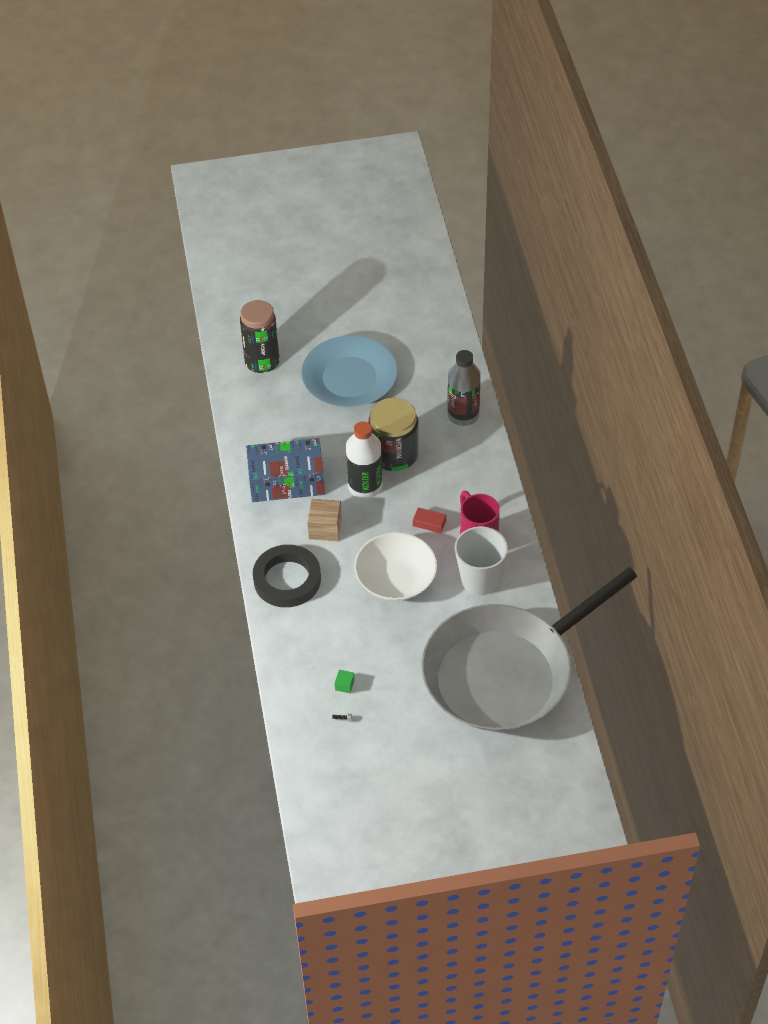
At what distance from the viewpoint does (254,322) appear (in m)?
3.365

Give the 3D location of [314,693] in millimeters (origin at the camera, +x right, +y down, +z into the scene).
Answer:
(-113, 294, 3044)

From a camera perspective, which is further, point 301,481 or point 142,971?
point 142,971

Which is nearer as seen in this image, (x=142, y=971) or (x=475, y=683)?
(x=475, y=683)

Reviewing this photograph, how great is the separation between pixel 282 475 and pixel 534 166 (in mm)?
792

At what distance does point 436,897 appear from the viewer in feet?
7.965

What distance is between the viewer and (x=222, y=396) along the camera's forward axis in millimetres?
3440

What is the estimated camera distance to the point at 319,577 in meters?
3.156

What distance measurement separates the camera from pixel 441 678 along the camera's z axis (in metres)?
3.052

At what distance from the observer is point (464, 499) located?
10.542 ft

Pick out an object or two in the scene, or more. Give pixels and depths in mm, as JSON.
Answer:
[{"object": "plate", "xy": [349, 371], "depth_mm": 3465}]

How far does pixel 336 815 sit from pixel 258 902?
773 mm

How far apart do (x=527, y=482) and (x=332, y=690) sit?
3.943 ft

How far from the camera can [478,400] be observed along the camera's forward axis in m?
3.354

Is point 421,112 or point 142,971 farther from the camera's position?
point 421,112

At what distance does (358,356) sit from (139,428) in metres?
1.008

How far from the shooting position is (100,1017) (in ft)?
10.588

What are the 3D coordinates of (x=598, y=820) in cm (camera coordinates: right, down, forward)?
(33.1, 47.6, 289.3)
